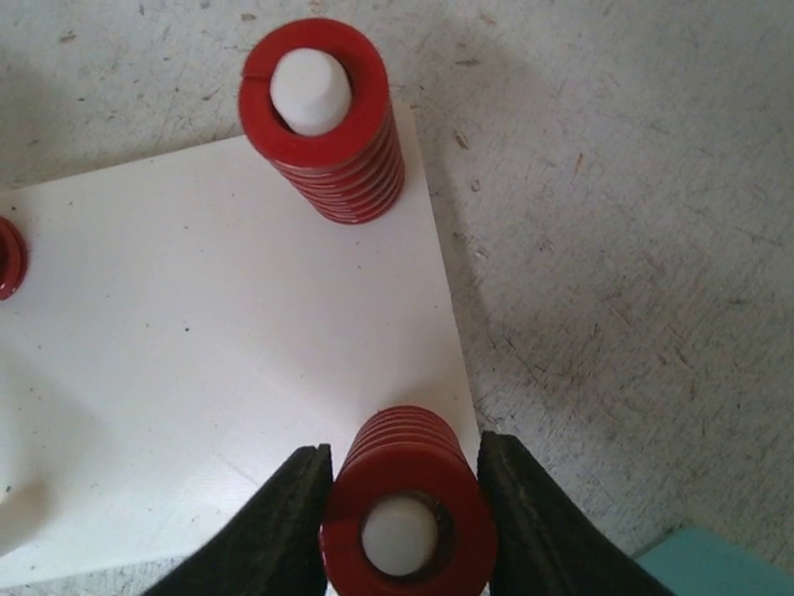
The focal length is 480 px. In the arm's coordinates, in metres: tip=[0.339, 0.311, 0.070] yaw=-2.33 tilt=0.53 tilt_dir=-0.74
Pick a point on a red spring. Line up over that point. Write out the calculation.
Red spring: at (403, 452)
Where the gripper would land: (397, 462)
Offset right in the picture ≈ 0.002 m
Offset up in the picture ≈ 0.004 m
Picture right, in the arm's axes = (cos(yaw), sin(yaw)) = (cos(-2.33), sin(-2.33)) = (-0.688, -0.725)
Picture up, in the arm's axes = (-sin(yaw), cos(yaw)) = (0.725, -0.688)
Move = offset right × picture right + offset up × picture up = 0.002 × (-0.688, -0.725) + 0.004 × (0.725, -0.688) = (0.002, -0.004) m
Goal = tip + move = (0.339, 0.311) + (0.002, -0.004) = (0.341, 0.307) m
Length of the move = √(0.002² + (-0.004)²) = 0.004 m
Lined up before the move (within 0.02 m)? 0.004 < 0.02, so yes
